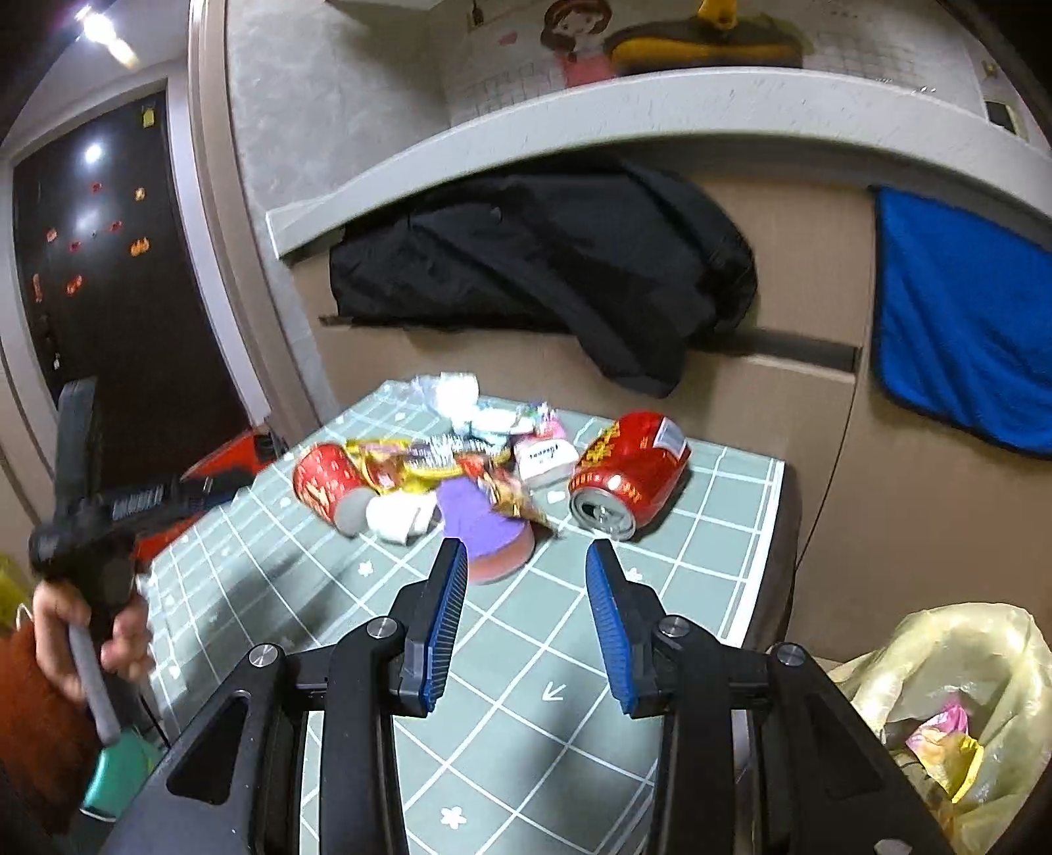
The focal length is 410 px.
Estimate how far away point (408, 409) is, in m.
0.550
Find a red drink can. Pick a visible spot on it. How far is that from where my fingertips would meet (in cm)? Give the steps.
Where the fingertips would meet: at (526, 557), depth ≈ 12.9 cm
Red drink can: at (632, 467), depth ≈ 28.5 cm
Forward = object depth − fingertip depth = 28.5 − 12.9 = 15.6 cm
Right of the fingertips ≈ 7.7 cm
Down from the fingertips ≈ -2.0 cm
Total distance = √(forward² + right² + down²) = √(15.6² + 7.7² + (-2.0)²) = 17.5 cm
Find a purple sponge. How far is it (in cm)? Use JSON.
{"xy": [490, 527], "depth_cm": 28.8}
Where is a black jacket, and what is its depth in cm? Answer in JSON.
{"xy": [540, 277], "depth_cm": 36.5}
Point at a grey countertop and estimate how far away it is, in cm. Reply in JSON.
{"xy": [592, 112], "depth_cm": 23.6}
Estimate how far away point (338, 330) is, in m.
0.707
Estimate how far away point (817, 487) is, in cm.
31.0
